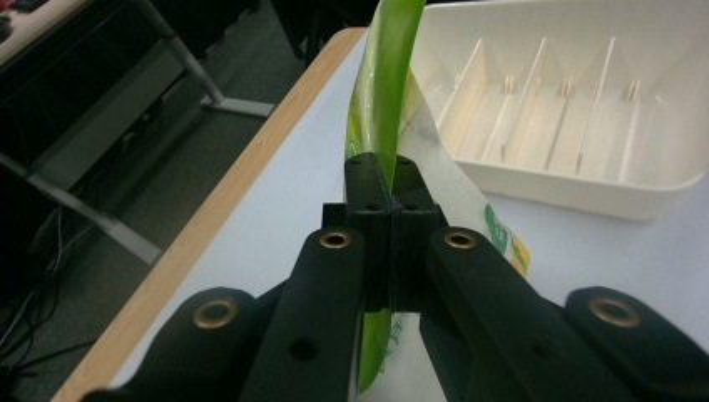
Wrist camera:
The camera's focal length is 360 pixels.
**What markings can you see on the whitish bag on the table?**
Green and yellow-orange printing

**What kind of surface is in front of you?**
It is a pale tabletop with a light wood-coloured edge.

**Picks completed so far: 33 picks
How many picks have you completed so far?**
33 picks

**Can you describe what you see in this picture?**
My black gripper is closed on a shiny green item above a white table, with a printed bag and a cream divided tray nearby and a dark floor off to the left.

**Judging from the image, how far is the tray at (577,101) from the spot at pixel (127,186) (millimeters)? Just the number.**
1883

